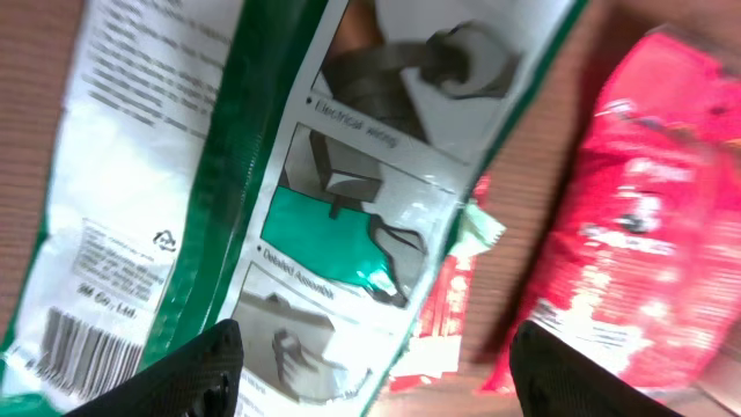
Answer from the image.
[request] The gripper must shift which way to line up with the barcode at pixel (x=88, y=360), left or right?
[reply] left
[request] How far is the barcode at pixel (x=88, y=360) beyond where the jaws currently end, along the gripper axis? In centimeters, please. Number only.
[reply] 2.7
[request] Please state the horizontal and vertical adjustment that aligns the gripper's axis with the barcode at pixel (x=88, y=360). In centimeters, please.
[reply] 10.4 left and 3.8 down
